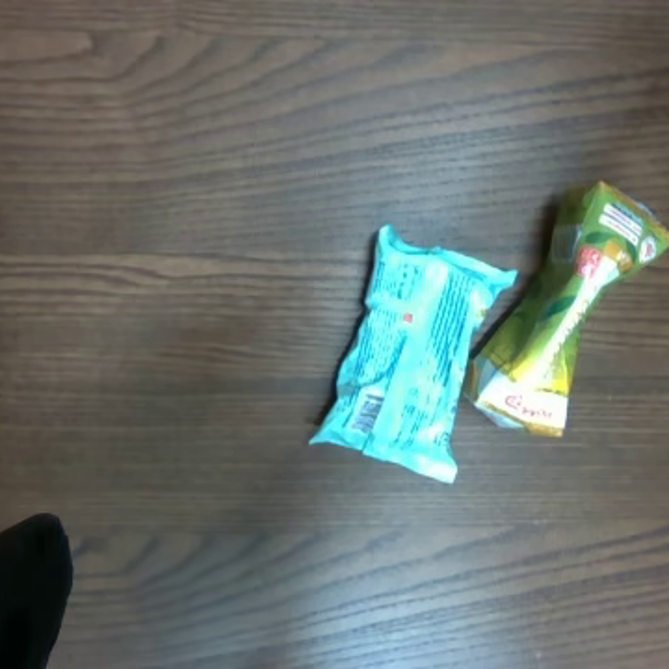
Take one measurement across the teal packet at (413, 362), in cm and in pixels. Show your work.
Physical size ~ 12.1 cm
Endpoints: (382, 460), (450, 252)
Size in the image = sqrt((450 - 382)**2 + (460 - 252)**2) = 219 px
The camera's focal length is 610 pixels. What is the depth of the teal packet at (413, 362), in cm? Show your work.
Depth = focal length * physical size / size in the image = 610 * 12.1 / 219 = 33.7 cm
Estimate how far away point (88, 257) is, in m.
0.34
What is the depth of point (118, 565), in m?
0.35
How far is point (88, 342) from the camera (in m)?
0.34
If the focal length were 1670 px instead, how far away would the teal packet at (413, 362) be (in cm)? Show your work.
Depth = focal length * physical size / size in the image = 1670 * 12.1 / 219 = 92.3 cm
